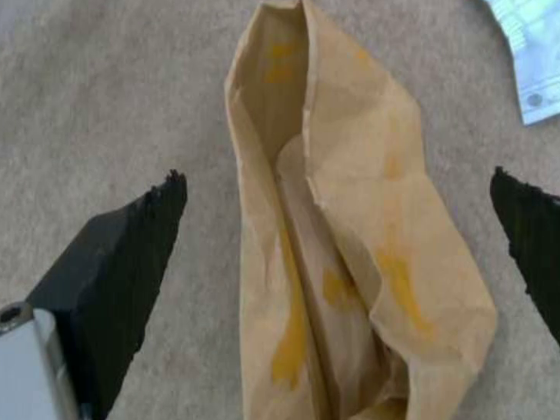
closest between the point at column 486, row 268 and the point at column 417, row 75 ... The point at column 486, row 268.
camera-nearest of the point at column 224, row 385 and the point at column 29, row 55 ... The point at column 224, row 385.
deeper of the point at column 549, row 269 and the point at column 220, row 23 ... The point at column 220, row 23.
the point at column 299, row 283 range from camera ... 19.0cm.
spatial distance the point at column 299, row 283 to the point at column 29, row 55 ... 29.8cm.
